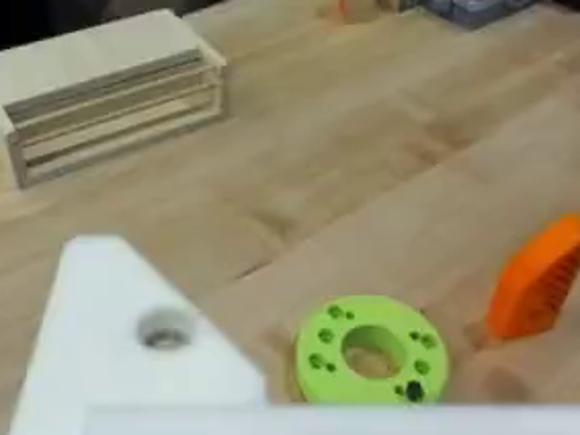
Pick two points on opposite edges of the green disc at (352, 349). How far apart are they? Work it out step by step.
Physical span ≈ 8.8 cm
Edges: (296, 349), (445, 349)
Span in pixels = 445 - 296 = 149 px
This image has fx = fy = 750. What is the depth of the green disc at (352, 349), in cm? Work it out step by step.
Distance = focal length · physical span / span in pixels = 750 · 8.8 / 149 = 44.3 cm
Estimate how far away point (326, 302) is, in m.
0.486
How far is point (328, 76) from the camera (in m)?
0.691
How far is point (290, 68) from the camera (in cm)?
70.0
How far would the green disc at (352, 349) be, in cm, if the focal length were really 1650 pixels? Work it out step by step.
Distance = focal length · physical span / span in pixels = 1650 · 8.8 / 149 = 97.4 cm
